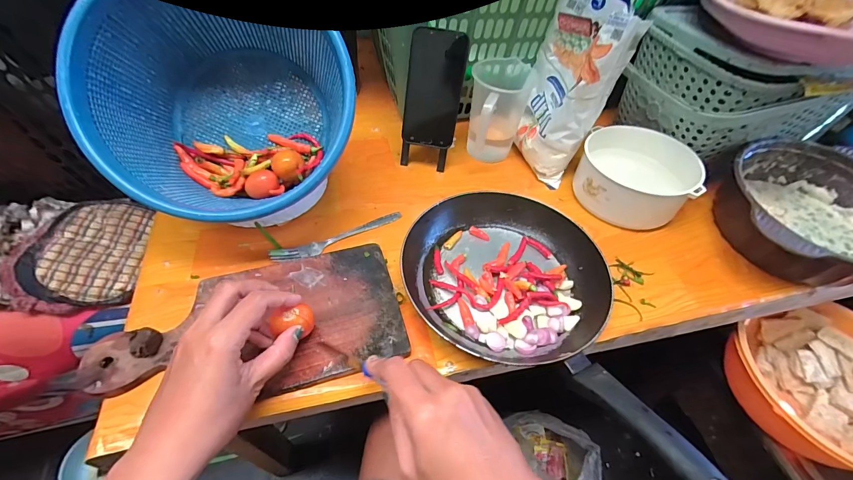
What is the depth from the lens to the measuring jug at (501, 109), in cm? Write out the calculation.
Edges: (505, 57), (497, 162)
Actual size across the line of sight ~ 16.4 cm
Size in the image = sqrt((505 - 497)**2 + (162 - 57)**2) = 105 px
Focal length ~ 370 px
Depth = focal length * actual size / size in the image = 370 * 16.4 / 105 = 57.8 cm
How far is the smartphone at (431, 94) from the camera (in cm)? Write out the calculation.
Edges: (442, 28), (427, 145)
Actual size across the line of sight ~ 16.5 cm
Size in the image = sqrt((442 - 427)**2 + (145 - 28)**2) = 118 px
Depth = focal length * actual size / size in the image = 370 * 16.5 / 118 = 51.7 cm
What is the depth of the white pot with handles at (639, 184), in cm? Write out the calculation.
Edges: (572, 177), (705, 177)
Actual size across the line of sight ~ 19.0 cm
Size in the image = 705 - 572 = 133 px
Depth = focal length * actual size / size in the image = 370 * 19.0 / 133 = 52.9 cm
